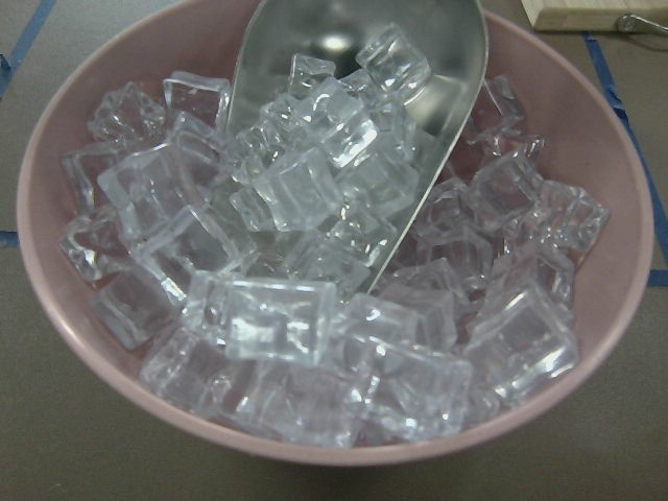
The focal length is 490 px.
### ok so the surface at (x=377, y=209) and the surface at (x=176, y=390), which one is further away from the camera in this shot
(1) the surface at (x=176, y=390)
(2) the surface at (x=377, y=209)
2

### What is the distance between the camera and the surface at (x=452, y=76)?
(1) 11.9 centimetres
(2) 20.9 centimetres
2

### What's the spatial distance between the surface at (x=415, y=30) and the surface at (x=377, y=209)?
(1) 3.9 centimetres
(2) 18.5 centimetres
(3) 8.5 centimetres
3

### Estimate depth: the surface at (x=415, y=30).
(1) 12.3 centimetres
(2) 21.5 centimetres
2

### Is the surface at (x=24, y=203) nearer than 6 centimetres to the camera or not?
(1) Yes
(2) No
2

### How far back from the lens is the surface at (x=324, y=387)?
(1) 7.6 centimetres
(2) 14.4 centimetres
2

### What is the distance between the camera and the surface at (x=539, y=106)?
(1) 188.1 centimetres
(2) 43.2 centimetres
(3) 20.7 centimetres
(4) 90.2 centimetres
3

